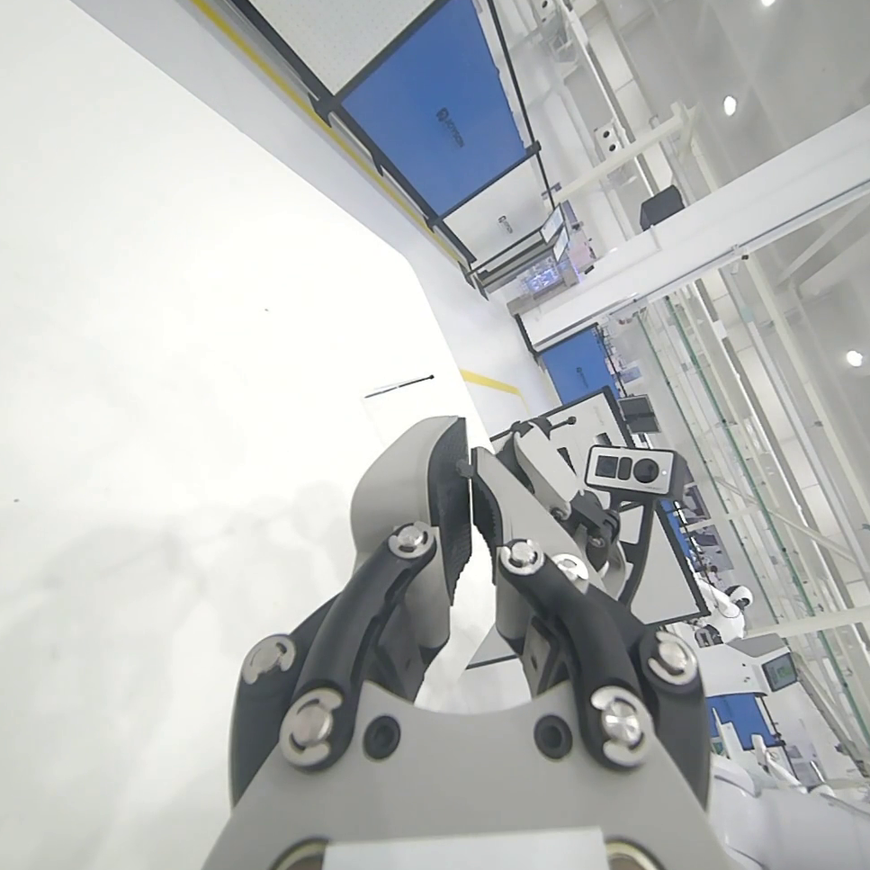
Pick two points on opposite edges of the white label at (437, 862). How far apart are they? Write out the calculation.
Actual span ≈ 3.4 cm
Opposite edges: (324, 862), (605, 862)
Span in the image = 605 - 324 = 281 px
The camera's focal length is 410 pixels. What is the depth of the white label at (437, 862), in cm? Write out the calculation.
Depth = focal length · actual span / span in the image = 410 · 3.4 / 281 = 5.0 cm
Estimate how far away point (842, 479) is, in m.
3.620
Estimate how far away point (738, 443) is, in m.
4.227
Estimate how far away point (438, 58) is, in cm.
191.9
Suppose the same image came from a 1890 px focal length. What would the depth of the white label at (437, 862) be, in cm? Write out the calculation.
Depth = focal length · actual span / span in the image = 1890 · 3.4 / 281 = 22.9 cm
